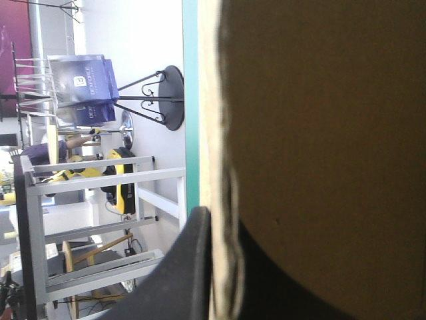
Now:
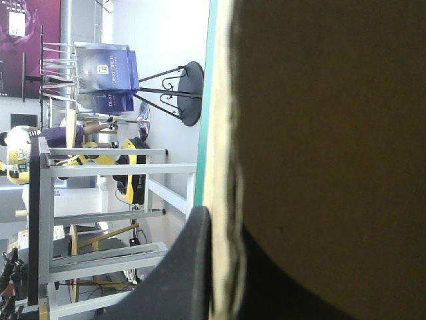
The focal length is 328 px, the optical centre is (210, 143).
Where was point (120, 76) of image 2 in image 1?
[98, 86]
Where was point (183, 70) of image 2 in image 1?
[161, 75]
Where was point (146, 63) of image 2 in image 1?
[124, 70]
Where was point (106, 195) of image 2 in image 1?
[96, 208]
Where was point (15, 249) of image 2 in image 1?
[8, 272]
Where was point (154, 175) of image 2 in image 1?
[143, 183]
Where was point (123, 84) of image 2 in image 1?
[102, 94]
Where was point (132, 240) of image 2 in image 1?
[127, 250]
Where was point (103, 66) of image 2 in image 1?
[80, 78]
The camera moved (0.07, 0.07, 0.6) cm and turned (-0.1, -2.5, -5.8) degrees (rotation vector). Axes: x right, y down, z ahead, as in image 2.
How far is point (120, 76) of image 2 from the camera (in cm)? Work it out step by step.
Match in image 1: (98, 86)
Lens distortion: small
Without the rotation = (98, 86) rotated by (0.1, 2.5, 5.8) degrees = (120, 76)
Parallax in x = 120 − 120 = 0 px, too small to triangulate
Estimated depth ≈ 176.1 cm
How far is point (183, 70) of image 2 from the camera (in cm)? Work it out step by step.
Match in image 1: (161, 75)
Lens distortion: small
Without the rotation = (161, 75) rotated by (0.1, 2.5, 5.8) degrees = (183, 71)
Parallax in y = 71 − 70 = 1 px, too small to triangulate
Estimated depth ≈ 209.6 cm
